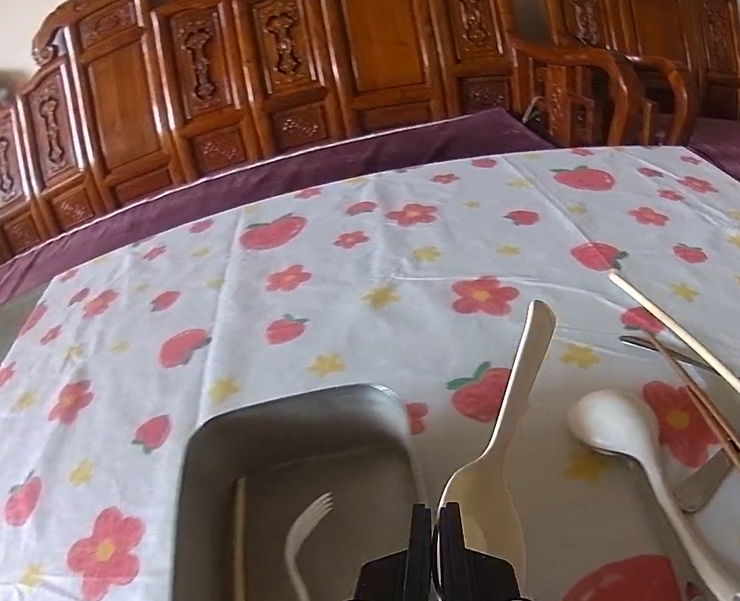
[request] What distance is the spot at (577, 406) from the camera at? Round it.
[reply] Around 0.26 m.
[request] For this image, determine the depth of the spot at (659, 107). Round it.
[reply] 0.81 m or so.
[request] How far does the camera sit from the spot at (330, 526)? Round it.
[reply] It's about 0.24 m away.
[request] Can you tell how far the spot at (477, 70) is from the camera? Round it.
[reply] Around 1.16 m.
